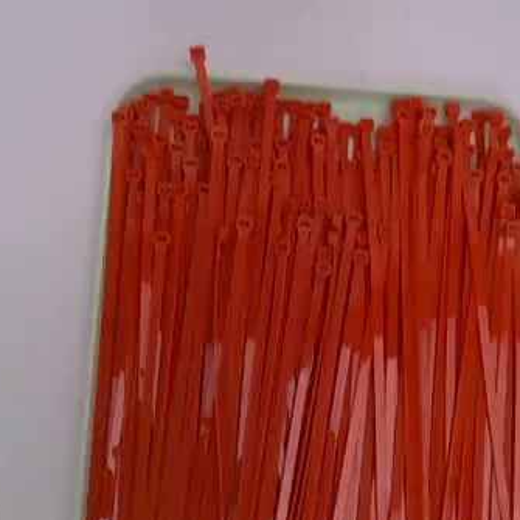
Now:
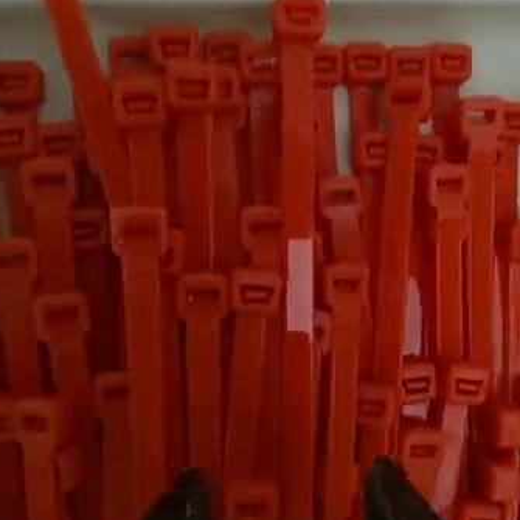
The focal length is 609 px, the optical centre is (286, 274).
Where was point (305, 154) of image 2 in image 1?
[270, 125]
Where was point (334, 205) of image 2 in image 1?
[280, 145]
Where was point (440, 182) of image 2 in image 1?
[315, 139]
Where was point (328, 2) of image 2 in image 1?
[283, 85]
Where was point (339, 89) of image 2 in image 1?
[285, 113]
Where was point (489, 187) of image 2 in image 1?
[333, 144]
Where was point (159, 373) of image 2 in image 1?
[219, 181]
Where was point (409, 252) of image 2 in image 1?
[303, 160]
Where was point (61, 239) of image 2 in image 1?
[192, 144]
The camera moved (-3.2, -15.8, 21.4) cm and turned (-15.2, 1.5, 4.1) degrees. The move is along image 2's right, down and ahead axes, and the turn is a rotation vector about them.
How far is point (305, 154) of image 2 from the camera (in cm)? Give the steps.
Match in image 1: (270, 125)
Lens distortion: small
Corrected for the turn = (270, 125) rotated by (15.2, -1.5, -4.1) degrees = (233, -61)
Disparity in y = -61 - 154 = -215 px
Pixels from centre = -61 - 274 = -335 px
Depth = (focal length · move down - pixels from centre · move ahead) / disparity = (609 · (-15.8) - (-335) · 21.4) / (-215) = (-9622.2 - (-7169)) / (-215) = -2453.2 / (-215) = 11.4 cm
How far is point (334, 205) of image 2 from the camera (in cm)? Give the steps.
Match in image 1: (280, 145)
Lens distortion: small
Corrected for the turn = (280, 145) rotated by (15.2, -1.5, -4.1) degrees = (246, -37)
Disparity in y = -37 - 205 = -242 px
Pixels from centre = -37 - 274 = -311 px
Depth = (focal length · move down - pixels from centre · move ahead) / disparity = (609 · (-15.8) - (-311) · 21.4) / (-242) = (-9622.2 - (-6655.4)) / (-242) = -2966.8 / (-242) = 12.3 cm
